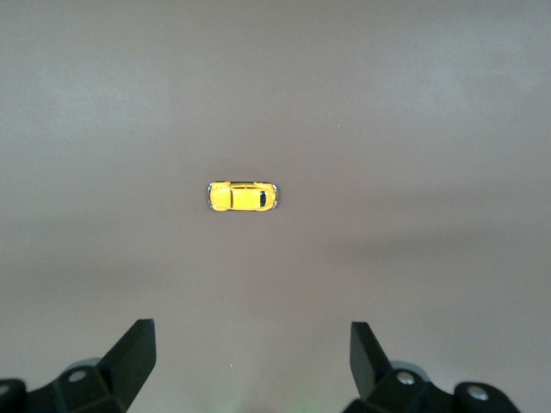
Length of the yellow beetle car at [228, 195]?
A. 11.0 cm
B. 19.2 cm
Answer:
A.
How far is the yellow beetle car at [228, 195] from where the picture was taken?
A. 108.2 cm
B. 52.8 cm
Answer:
B.
Tell me how wide the yellow beetle car at [228, 195] is.
A. 4.4 cm
B. 8.6 cm
C. 16.8 cm
Answer:
A.
